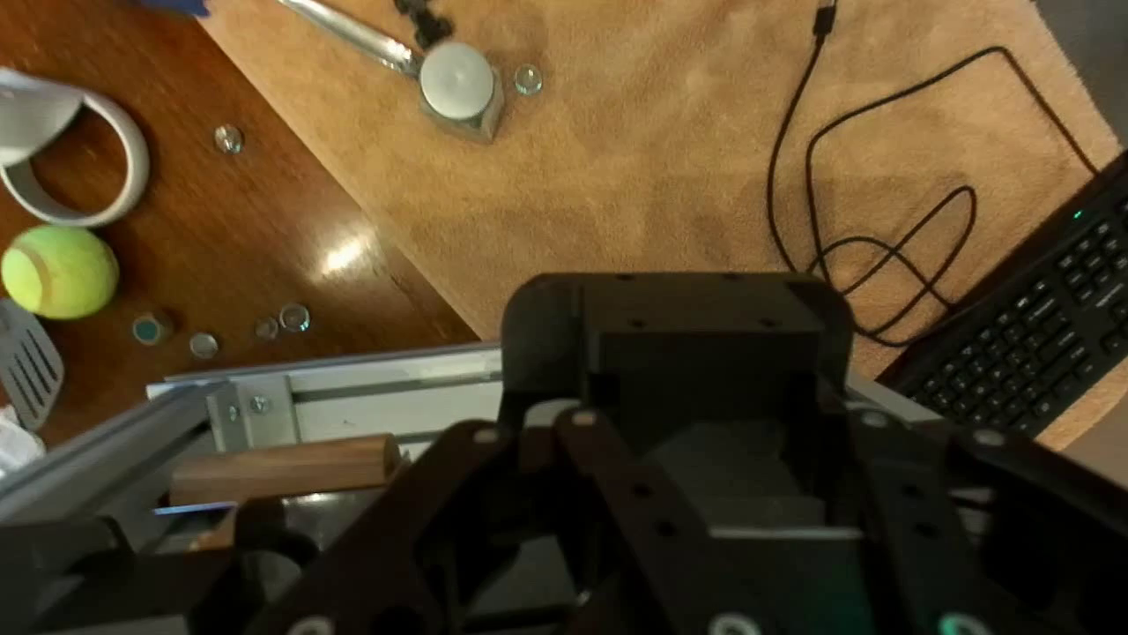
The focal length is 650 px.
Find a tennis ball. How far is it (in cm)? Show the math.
Position in the image: (60, 271)
Edge pixels: (59, 227), (59, 320)
Size in the image = 320 − 227 = 93 px
Real size ≈ 6.3 cm
Distance = focal length × real size / size in the image = 650 × 6.3 / 93 = 44.0 cm
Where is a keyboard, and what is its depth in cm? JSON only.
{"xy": [1041, 327], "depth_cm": 52.4}
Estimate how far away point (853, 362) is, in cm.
53.2
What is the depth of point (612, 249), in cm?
50.7
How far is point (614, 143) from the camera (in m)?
0.494
